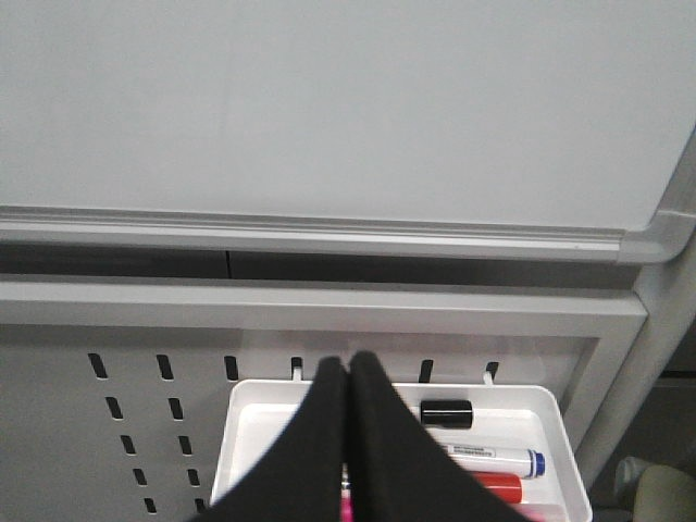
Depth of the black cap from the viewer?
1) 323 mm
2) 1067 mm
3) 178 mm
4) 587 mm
1

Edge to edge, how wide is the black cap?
17 mm.

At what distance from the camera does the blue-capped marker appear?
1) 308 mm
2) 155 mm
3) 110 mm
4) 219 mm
1

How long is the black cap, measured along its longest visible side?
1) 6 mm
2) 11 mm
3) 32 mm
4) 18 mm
3

